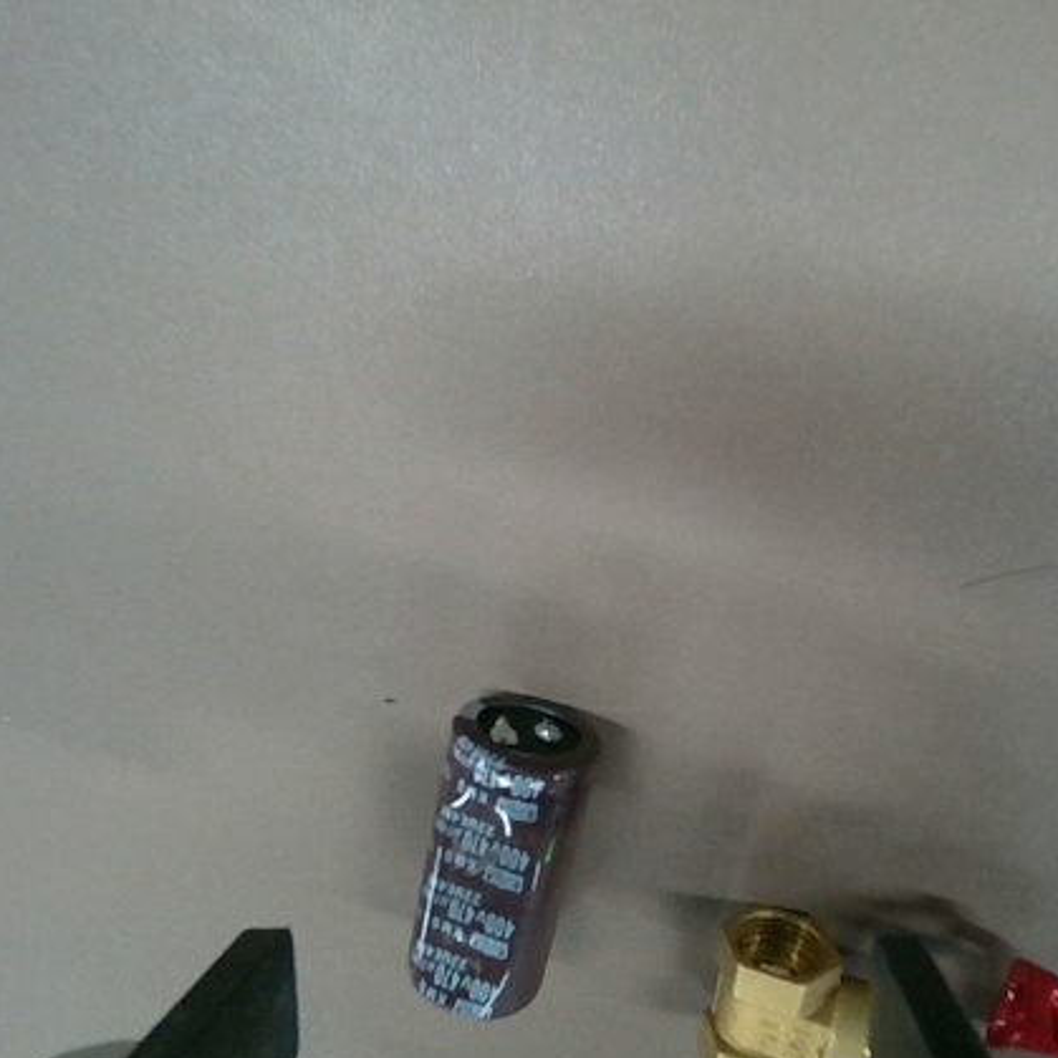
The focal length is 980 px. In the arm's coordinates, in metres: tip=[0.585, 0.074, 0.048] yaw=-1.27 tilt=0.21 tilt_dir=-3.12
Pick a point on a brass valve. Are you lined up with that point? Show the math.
Brass valve: pixel (791, 1021)
Where the gripper would land: (611, 826)
Offset right in the image ≈ 0.038 m
Offset up in the image ≈ -0.032 m
Image right, in the arm's axes = (cos(yaw), sin(yaw)) = (cos(-1.27), sin(-1.27)) = (0.296, -0.955)
Image up, in the arm's axes = (-sin(yaw), cos(yaw)) = (0.955, 0.296)
Move = offset right × image right + offset up × image up = 0.038 × (0.296, -0.955) + (-0.032) × (0.955, 0.296) = (-0.019, -0.046) m
Goal = tip + move = (0.585, 0.074) + (-0.019, -0.046) = (0.566, 0.028) m
Length of the move = √((-0.019)² + (-0.046)²) = 0.050 m
Lined up (within 0.02 m)? 0.050 ≥ 0.02, so no
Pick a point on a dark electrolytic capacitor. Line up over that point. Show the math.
Dark electrolytic capacitor: pixel (521, 756)
Where the gripper would land: (611, 826)
Offset right in the image ≈ -0.014 m
Offset up in the image ≈ 0.028 m
Image right, in the arm's axes = (cos(yaw), sin(yaw)) = (cos(-1.27), sin(-1.27)) = (0.296, -0.955)
Image up, in the arm's axes = (-sin(yaw), cos(yaw)) = (0.955, 0.296)
Move = offset right × image right + offset up × image up = -0.014 × (0.296, -0.955) + 0.028 × (0.955, 0.296) = (0.023, 0.022) m
Goal = tip + move = (0.585, 0.074) + (0.023, 0.022) = (0.608, 0.096) m
Length of the move = √(0.023² + 0.022²) = 0.032 m
Lined up to begin with (within 0.02 m)? 0.032 ≥ 0.02, so no
